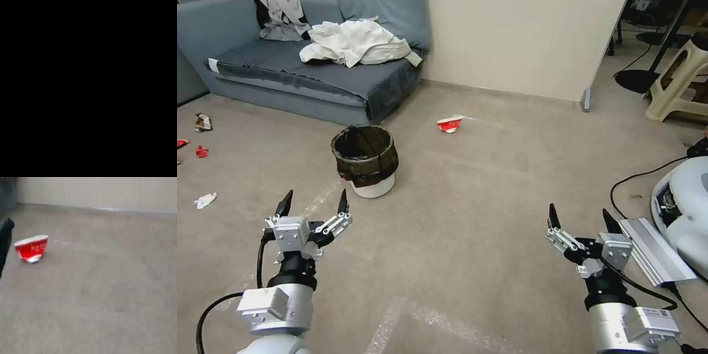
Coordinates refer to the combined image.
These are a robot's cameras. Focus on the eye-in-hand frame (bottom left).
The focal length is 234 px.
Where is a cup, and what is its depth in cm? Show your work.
Location: (31, 248)
Endpoints: (17, 254), (46, 246)
Size in pixels = √((46 - 17)² + (254 - 246)²) = 30 px
True size ≈ 13.4 cm
Depth = focal length · true size / size in pixels = 234 · 13.4 / 30 = 104.5 cm
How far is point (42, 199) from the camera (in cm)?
166.4
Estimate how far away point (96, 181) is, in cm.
153.7
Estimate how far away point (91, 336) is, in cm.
73.7
